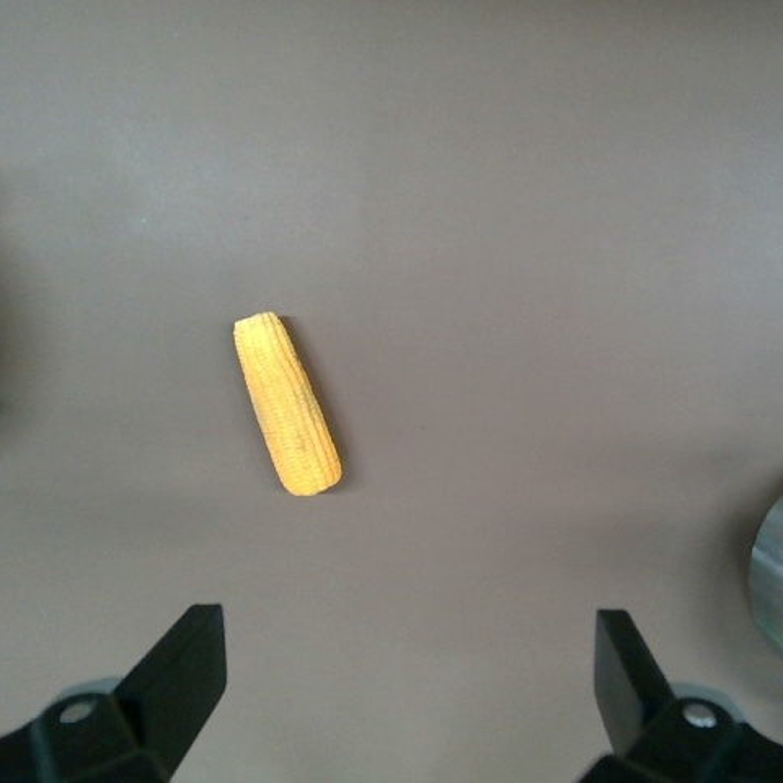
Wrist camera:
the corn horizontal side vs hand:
Left
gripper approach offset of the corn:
34.0 cm
